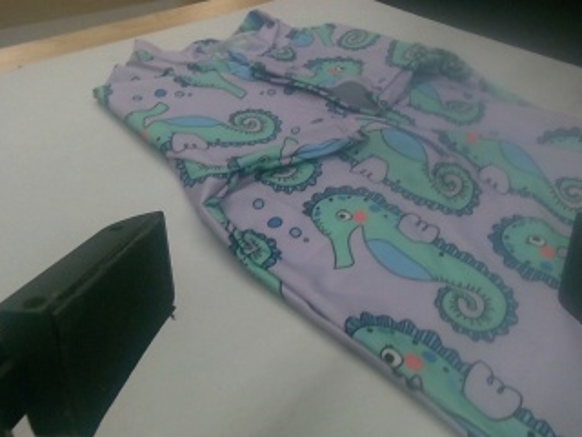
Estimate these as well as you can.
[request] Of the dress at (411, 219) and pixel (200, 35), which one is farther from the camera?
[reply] pixel (200, 35)
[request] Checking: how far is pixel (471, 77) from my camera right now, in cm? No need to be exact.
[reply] 34
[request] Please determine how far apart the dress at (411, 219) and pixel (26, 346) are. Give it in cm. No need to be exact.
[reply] 19
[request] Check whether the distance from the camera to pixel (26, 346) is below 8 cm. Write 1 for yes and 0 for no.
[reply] 1
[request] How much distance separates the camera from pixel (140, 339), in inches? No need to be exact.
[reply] 3
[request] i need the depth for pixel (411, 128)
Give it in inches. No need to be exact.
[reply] 10
